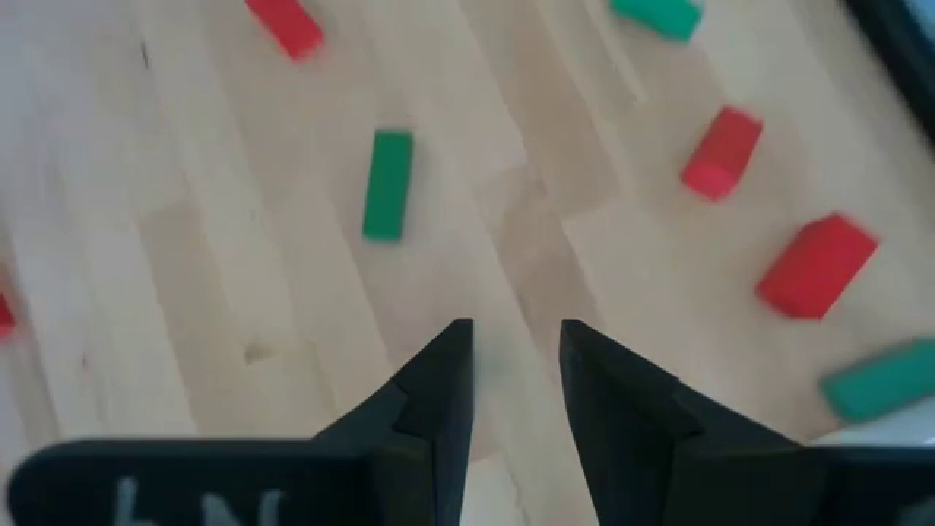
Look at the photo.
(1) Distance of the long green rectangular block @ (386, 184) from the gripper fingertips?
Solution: 235 mm.
